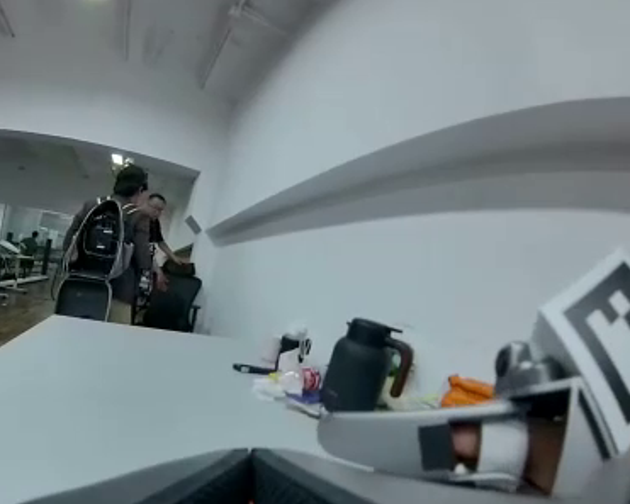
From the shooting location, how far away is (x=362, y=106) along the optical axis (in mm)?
986

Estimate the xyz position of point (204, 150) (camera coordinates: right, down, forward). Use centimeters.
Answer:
(-110.1, -113.6, 258.8)

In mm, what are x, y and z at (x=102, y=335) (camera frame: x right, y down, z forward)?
(-605, 214, 546)

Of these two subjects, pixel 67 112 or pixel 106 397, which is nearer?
pixel 106 397

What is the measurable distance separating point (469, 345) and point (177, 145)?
2.856 m

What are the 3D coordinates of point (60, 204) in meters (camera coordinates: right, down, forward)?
(-3.898, -1.065, 2.927)

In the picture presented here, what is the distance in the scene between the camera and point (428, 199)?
2.792 feet

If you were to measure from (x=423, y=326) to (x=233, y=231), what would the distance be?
1829 mm

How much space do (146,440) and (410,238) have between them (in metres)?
0.871

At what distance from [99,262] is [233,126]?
212.7 centimetres

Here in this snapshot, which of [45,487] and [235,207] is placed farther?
[235,207]

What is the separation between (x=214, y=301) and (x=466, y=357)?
1.982 metres

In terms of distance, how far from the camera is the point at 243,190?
5.882 feet

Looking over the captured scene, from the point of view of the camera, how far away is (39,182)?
8.944 feet

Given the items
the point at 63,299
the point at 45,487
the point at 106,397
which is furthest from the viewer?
the point at 63,299

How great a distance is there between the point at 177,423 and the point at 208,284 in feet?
7.393

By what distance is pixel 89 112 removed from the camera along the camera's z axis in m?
1.876

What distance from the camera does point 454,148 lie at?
74.1 centimetres

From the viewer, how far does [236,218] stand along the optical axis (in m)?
1.861

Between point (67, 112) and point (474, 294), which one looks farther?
point (67, 112)

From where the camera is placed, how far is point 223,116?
274.2cm

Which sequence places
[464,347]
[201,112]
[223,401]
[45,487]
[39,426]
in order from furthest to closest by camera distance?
[201,112]
[464,347]
[223,401]
[39,426]
[45,487]

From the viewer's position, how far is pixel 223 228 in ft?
7.285
